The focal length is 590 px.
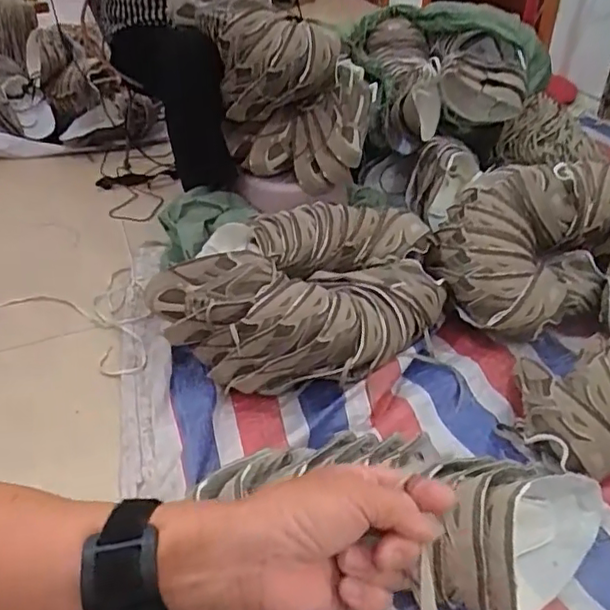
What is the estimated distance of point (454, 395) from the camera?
100.5 cm

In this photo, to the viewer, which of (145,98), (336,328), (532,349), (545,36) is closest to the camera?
(336,328)

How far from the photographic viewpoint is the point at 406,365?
3.472 ft

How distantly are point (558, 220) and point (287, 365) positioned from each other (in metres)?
0.594

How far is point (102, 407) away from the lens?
1062 mm

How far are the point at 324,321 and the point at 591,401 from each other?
41.2 cm

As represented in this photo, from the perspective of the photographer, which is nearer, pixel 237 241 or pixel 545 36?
pixel 237 241

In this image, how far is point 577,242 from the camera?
113.7 centimetres

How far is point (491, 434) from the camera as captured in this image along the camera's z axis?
0.939 m

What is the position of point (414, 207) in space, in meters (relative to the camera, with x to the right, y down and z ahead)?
(0.264, -0.235, 1.414)

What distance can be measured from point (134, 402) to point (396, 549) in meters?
0.829

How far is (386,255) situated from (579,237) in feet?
1.218

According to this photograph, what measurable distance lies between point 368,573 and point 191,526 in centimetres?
9.4

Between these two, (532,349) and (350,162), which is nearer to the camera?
(532,349)

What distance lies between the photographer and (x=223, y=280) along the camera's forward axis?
3.331 ft

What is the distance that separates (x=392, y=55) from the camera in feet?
5.067

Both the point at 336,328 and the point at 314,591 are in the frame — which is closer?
the point at 314,591

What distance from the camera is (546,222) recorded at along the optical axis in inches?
44.84

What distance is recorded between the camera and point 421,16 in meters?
1.566

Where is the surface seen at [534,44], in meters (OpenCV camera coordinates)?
(0.669, -0.760, 1.706)

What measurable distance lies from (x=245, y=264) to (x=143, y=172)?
924mm

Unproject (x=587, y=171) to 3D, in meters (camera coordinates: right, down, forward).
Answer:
(0.533, -0.252, 1.108)

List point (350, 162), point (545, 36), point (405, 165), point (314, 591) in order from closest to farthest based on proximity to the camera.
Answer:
point (314, 591)
point (350, 162)
point (405, 165)
point (545, 36)
